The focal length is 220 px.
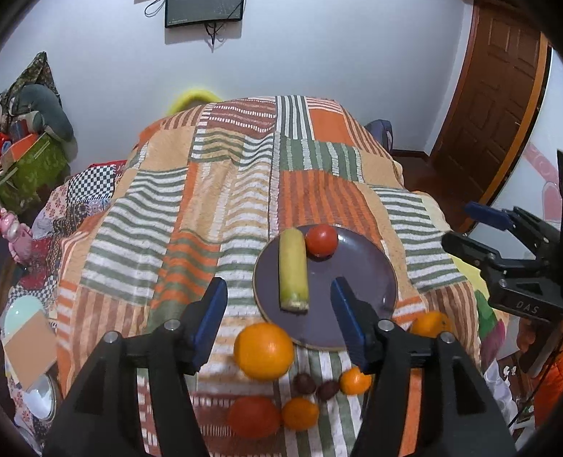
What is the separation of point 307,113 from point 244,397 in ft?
2.20

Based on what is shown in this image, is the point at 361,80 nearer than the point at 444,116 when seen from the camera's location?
Yes

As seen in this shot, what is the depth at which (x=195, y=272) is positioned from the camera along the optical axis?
27.5 cm

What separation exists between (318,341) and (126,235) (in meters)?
0.30

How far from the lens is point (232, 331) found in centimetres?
23.8

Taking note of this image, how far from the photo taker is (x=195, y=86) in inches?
39.09

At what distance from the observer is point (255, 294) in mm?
257

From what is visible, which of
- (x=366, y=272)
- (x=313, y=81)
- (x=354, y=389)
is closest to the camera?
(x=354, y=389)

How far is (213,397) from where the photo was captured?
0.18m

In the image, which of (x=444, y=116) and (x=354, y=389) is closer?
(x=354, y=389)

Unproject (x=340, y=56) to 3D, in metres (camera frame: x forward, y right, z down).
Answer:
(1.046, 0.373, -1.076)

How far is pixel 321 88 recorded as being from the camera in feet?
3.96

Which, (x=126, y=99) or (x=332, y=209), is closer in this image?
(x=332, y=209)

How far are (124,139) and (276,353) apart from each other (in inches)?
57.62

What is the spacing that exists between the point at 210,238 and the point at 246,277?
0.304 ft

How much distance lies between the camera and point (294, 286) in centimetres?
24.9

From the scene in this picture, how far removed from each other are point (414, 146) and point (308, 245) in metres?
2.16

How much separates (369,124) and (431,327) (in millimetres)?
1514

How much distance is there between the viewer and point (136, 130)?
104.5cm

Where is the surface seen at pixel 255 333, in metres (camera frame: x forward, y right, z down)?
(0.196, -0.025, 0.101)

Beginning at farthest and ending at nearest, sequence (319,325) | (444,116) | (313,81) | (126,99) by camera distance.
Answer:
(444,116), (313,81), (126,99), (319,325)

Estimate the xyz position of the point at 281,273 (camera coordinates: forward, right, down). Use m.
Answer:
(0.267, 0.000, 0.054)

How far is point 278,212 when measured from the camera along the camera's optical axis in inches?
14.59
